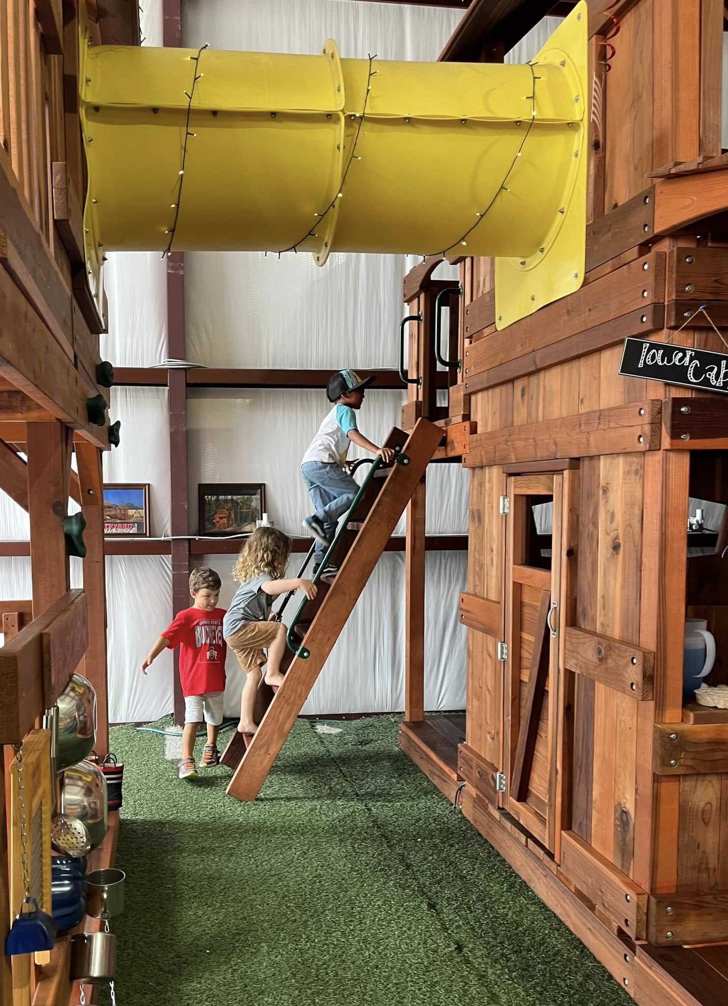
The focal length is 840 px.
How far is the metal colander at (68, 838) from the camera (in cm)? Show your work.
Endpoints: (71, 816), (71, 857)
Physical size ≈ 14.0 cm
Apparent size = 857 − 816 = 41 px
Distance from the camera = focal length × physical size ÷ apparent size = 840 × 14.0 ÷ 41 = 286.8 cm
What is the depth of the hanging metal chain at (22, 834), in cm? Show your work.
Endpoints: (18, 746), (27, 903)
Physical size ≈ 35.1 cm
Apparent size = √((27 − 18)² + (903 − 746)²) = 157 px
Distance from the camera = focal length × physical size ÷ apparent size = 840 × 35.1 ÷ 157 = 187.8 cm
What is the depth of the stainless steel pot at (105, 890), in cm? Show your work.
Endpoints: (105, 868), (105, 919)
Physical size ≈ 19.5 cm
Apparent size = 919 − 868 = 51 px
Distance from the camera = focal length × physical size ÷ apparent size = 840 × 19.5 ÷ 51 = 321.2 cm
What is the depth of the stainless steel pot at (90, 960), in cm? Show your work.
Endpoints: (93, 932), (93, 982)
Physical size ≈ 16.2 cm
Apparent size = 982 − 932 = 50 px
Distance from the camera = focal length × physical size ÷ apparent size = 840 × 16.2 ÷ 50 = 272.2 cm
